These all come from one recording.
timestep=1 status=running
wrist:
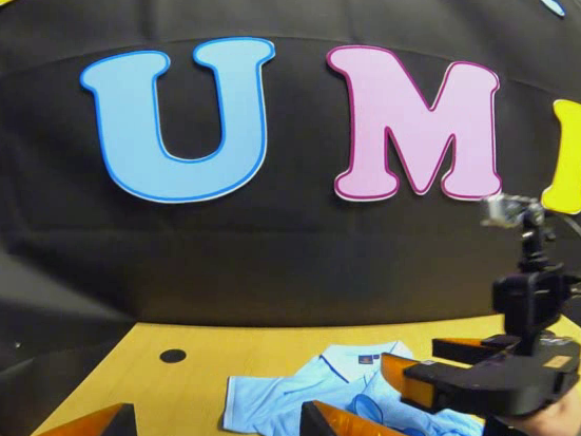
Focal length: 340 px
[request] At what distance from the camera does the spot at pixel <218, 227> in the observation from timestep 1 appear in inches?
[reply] The depth is 23.2 in.
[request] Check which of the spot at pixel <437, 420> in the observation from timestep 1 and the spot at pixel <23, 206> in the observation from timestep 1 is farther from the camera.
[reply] It's the spot at pixel <23, 206> in the observation from timestep 1.
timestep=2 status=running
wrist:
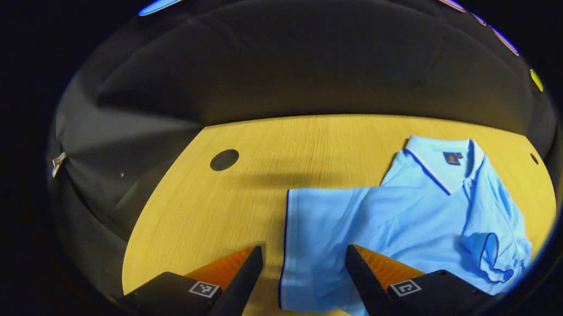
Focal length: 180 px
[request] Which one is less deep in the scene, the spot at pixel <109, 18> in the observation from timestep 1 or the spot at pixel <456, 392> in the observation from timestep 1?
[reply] I'd say the spot at pixel <456, 392> in the observation from timestep 1.
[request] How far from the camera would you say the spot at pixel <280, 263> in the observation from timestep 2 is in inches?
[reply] It's about 5.7 in away.
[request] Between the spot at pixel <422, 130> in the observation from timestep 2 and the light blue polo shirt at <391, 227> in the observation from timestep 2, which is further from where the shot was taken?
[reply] The spot at pixel <422, 130> in the observation from timestep 2, I'd say.
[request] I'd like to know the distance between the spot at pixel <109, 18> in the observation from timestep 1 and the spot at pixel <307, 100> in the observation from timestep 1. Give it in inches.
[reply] Best guess: 15.9 in.
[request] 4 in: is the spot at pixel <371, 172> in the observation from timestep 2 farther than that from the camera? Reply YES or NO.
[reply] YES
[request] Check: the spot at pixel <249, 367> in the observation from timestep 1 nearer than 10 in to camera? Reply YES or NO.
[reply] NO
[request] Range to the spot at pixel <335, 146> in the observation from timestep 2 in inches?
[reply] Close to 10.1 in.
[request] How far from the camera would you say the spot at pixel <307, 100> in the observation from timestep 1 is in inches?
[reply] Maybe 21.0 in.
